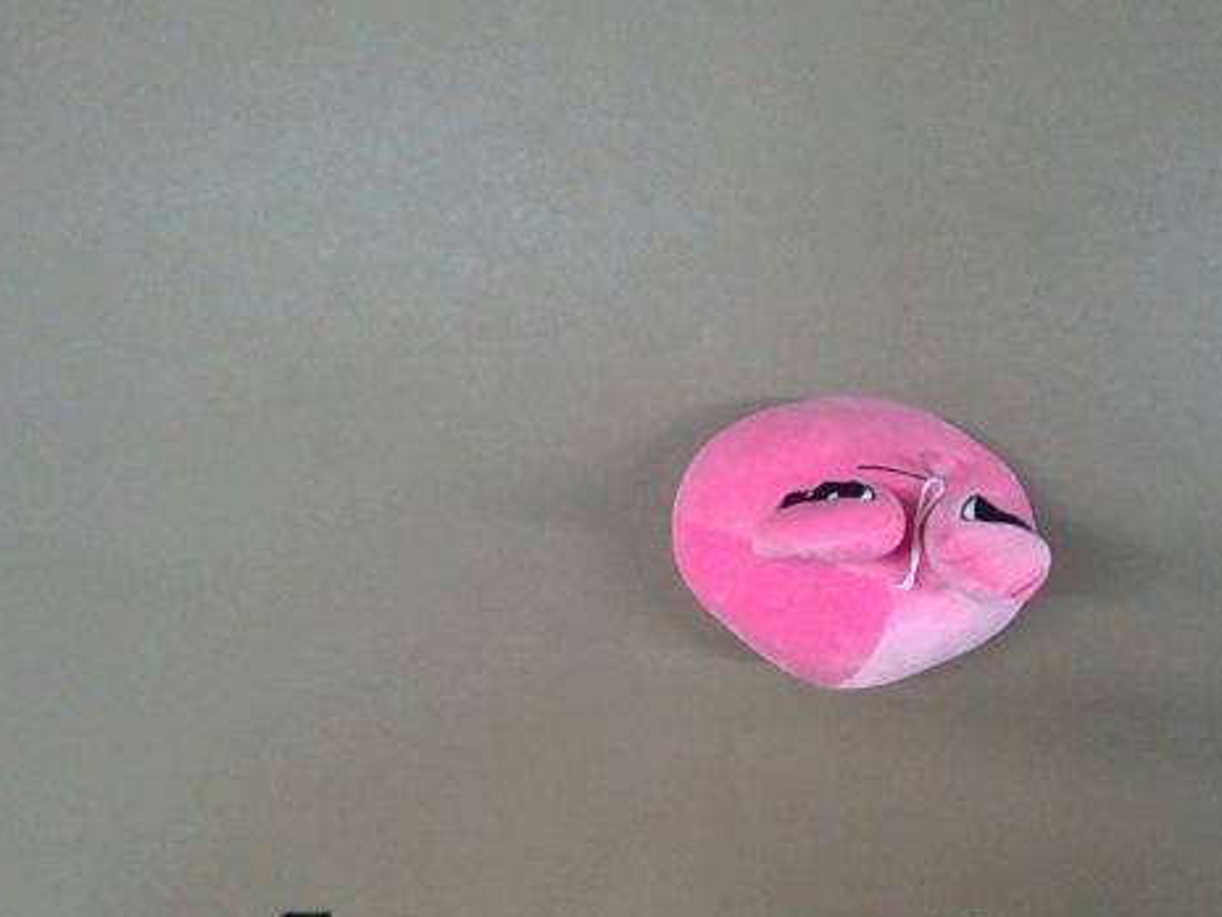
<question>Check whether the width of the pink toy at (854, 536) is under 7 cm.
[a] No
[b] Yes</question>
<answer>a</answer>
